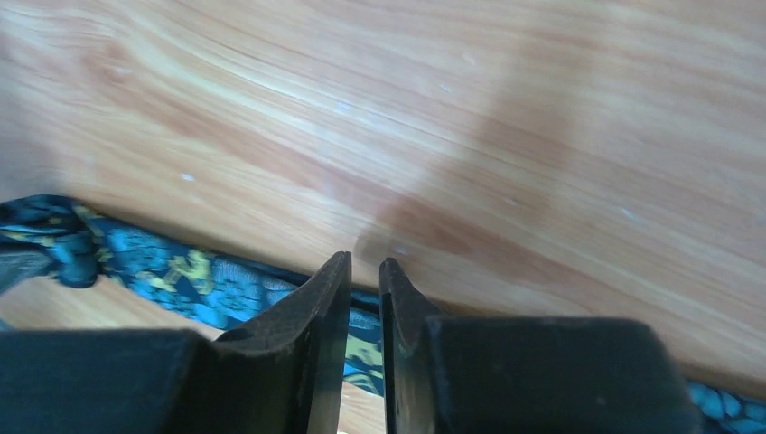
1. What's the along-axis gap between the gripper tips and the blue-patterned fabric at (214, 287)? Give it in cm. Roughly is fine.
1
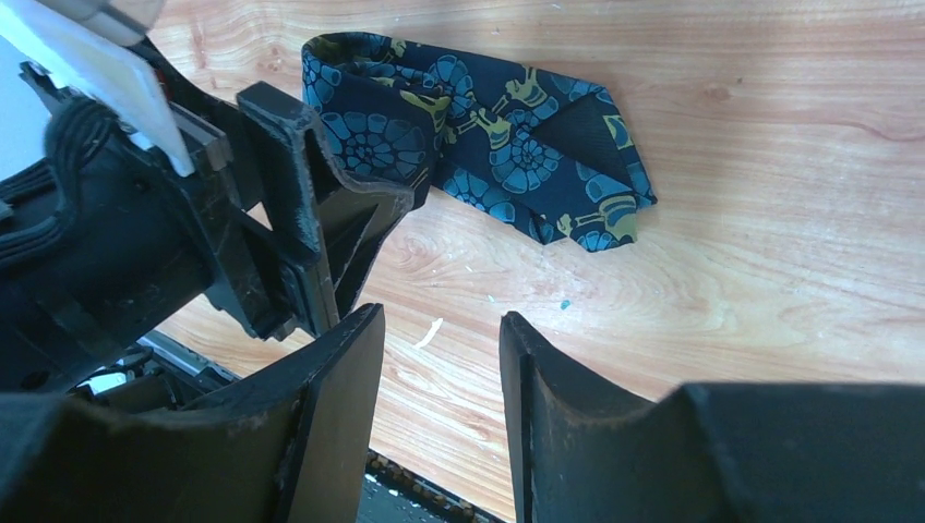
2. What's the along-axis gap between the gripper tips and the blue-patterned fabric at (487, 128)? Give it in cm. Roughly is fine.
12
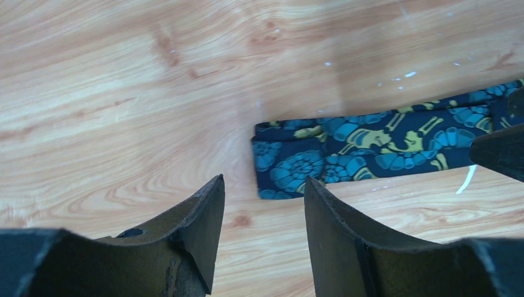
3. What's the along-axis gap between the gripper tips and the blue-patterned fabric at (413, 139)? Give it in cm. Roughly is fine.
7
